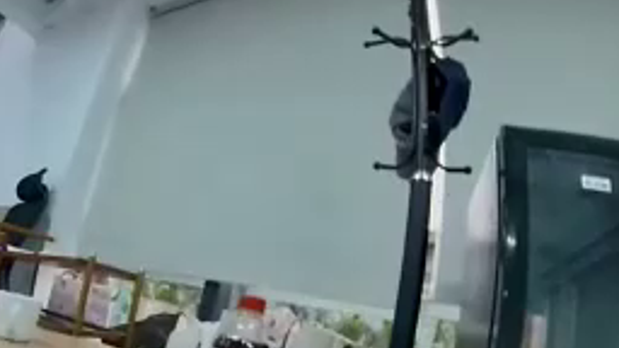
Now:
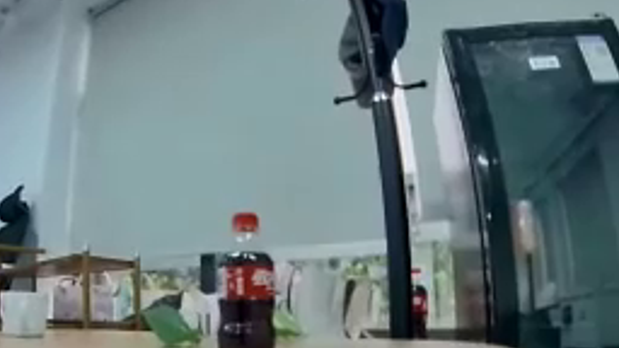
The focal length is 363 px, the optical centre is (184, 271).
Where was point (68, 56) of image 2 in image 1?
[121, 49]
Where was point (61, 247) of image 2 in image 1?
[70, 241]
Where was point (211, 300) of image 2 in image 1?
[205, 331]
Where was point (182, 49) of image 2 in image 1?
[234, 70]
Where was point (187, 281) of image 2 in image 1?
[187, 297]
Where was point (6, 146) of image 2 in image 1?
[40, 123]
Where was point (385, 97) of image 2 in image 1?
[426, 177]
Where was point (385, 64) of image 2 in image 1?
[435, 142]
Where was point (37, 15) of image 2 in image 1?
[99, 1]
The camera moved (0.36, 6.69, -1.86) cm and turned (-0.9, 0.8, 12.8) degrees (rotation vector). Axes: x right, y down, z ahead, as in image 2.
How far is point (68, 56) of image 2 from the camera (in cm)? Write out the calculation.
Match in image 1: (121, 49)
Lens distortion: too large to triangulate
Depth ≈ 212.1 cm
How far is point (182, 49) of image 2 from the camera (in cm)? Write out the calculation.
Match in image 1: (234, 70)
Lens distortion: too large to triangulate
Depth ≈ 174.4 cm
